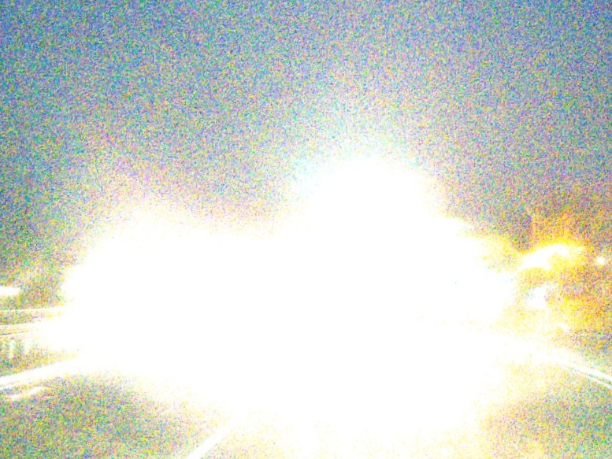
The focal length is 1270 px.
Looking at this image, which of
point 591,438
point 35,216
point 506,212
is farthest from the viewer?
point 506,212

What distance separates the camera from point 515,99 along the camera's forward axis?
6193 cm

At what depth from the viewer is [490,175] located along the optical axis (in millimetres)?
62399

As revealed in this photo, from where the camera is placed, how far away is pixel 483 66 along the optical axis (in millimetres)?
62095

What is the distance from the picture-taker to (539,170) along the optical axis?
6193 centimetres

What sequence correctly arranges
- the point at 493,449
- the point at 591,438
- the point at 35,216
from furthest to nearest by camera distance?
the point at 35,216 → the point at 591,438 → the point at 493,449

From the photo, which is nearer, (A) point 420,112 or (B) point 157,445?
(B) point 157,445

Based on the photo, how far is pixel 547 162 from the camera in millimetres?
61869

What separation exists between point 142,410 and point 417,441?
5792 mm

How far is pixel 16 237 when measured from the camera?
3674 centimetres

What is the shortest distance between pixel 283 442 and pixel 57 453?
223 cm

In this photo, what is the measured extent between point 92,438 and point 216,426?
1.71 m

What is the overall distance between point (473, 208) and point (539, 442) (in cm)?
4959

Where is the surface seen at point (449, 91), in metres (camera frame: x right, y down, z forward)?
(7.06, -6.44, 62.37)

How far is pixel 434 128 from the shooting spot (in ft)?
205

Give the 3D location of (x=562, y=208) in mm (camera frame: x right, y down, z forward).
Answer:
(12606, -1014, 61872)

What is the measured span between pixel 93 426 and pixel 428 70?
48896 mm

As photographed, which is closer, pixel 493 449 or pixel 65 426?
pixel 493 449

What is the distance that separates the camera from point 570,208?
61.9 meters

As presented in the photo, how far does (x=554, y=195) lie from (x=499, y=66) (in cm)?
659

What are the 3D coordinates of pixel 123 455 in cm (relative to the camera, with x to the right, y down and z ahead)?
(-175, 207, 1230)

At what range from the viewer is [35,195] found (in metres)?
37.0

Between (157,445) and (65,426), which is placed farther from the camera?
(65,426)
